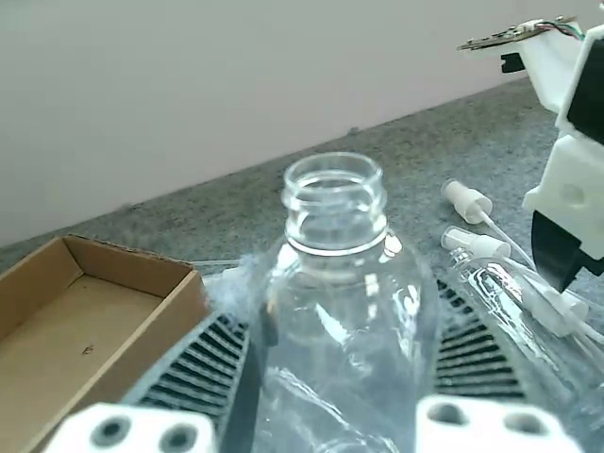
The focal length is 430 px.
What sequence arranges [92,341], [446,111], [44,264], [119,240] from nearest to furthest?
[92,341]
[44,264]
[119,240]
[446,111]

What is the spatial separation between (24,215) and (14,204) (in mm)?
14

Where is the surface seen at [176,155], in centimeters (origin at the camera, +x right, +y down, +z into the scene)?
(-12.9, -7.2, 43.9)

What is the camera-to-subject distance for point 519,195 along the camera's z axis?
344 millimetres

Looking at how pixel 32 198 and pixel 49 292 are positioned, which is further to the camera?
pixel 32 198

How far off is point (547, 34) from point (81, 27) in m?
0.349

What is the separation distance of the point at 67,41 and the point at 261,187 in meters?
0.207

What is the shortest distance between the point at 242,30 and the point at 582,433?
392 millimetres

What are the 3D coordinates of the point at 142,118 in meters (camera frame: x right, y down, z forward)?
(-0.153, -0.103, 0.411)

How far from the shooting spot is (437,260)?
301mm

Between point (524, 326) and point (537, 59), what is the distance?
145mm

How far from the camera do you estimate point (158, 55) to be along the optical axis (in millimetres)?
388

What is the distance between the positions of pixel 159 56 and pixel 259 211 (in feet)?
0.549

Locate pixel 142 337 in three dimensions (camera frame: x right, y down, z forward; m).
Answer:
(-0.088, 0.062, 0.237)

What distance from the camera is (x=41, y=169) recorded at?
0.404 meters

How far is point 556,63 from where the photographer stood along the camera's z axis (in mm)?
183

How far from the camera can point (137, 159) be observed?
16.90 inches

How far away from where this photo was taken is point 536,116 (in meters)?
0.444

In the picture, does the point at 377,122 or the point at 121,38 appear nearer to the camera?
the point at 121,38

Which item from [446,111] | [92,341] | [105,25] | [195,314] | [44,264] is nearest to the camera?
[195,314]

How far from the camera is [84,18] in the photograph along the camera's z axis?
354 mm

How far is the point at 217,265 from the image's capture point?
342 mm
